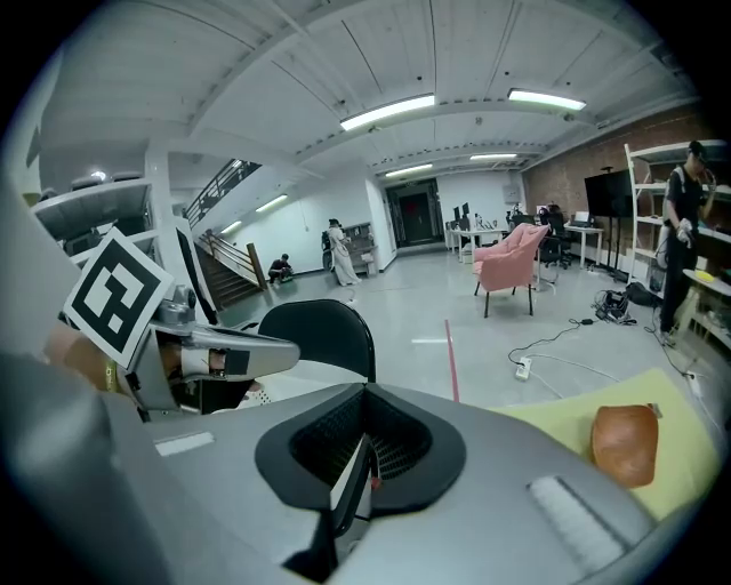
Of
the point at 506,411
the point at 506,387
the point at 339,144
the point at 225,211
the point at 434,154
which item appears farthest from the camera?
the point at 225,211

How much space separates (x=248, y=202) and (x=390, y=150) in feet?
13.23

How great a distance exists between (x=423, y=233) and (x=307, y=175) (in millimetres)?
3721

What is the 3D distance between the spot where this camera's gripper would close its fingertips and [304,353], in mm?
441

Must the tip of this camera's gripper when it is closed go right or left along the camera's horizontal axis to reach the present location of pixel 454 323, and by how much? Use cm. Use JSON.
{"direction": "right", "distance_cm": 86.2}

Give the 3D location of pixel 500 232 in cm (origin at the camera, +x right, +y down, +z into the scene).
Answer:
(227.4, -111.8, 237.9)

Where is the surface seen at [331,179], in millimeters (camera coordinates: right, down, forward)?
(-842, -2936, 3743)

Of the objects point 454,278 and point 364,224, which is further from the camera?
point 364,224

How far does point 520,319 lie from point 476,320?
433 millimetres

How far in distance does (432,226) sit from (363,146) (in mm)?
3100

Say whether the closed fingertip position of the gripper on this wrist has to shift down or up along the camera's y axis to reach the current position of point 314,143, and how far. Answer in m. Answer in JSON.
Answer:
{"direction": "up", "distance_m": 2.807}

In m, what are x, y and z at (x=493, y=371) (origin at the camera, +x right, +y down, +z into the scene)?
(0.839, 0.480, 0.933)

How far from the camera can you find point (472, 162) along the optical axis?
3579 millimetres

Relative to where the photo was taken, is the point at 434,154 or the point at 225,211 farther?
the point at 225,211

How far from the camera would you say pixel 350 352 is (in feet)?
1.41

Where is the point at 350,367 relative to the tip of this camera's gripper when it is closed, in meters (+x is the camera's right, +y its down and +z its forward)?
(-0.034, 0.124, 0.323)

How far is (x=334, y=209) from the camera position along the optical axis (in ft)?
13.13

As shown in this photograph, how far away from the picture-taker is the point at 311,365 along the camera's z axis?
57.77 inches

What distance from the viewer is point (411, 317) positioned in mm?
1888

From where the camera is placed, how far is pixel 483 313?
1587 millimetres

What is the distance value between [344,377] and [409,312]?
1.10 m

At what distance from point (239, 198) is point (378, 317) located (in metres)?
4.76

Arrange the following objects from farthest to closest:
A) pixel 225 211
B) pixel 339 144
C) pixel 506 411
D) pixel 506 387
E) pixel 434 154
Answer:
pixel 225 211 → pixel 434 154 → pixel 339 144 → pixel 506 387 → pixel 506 411

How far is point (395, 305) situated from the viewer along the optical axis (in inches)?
89.23

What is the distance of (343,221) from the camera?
13.278 feet

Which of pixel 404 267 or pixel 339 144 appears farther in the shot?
pixel 404 267

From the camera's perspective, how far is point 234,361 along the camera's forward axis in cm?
10.9
